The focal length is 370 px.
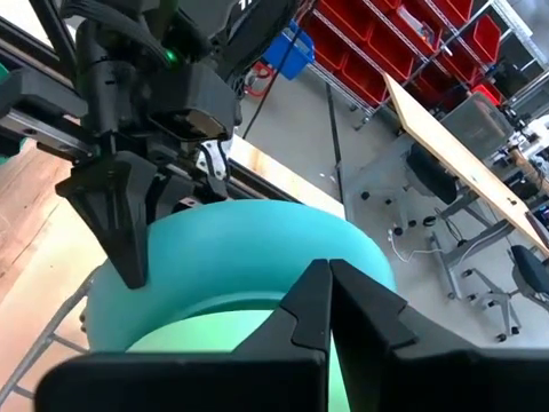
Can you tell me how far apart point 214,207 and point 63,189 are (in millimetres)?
94

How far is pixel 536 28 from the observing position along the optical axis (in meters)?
4.29

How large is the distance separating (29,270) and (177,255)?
0.796 feet

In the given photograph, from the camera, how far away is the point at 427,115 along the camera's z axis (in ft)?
8.28

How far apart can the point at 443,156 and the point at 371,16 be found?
1765 mm

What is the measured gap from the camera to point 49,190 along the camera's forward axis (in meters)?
0.44

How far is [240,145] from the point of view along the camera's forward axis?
0.75 metres

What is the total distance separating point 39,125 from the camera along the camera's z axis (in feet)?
0.65

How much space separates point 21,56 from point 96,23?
34.9 cm

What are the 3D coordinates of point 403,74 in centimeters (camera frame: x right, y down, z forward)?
(124.3, -126.4, 349.9)

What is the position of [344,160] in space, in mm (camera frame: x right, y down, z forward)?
(607, -388, 3152)

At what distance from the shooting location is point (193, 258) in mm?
226

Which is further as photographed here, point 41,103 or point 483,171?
point 483,171

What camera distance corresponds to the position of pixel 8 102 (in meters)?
0.18

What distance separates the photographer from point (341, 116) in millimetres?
3762

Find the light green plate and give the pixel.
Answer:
[208,342]

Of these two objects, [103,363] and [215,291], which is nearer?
[103,363]

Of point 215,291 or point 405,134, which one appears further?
point 405,134
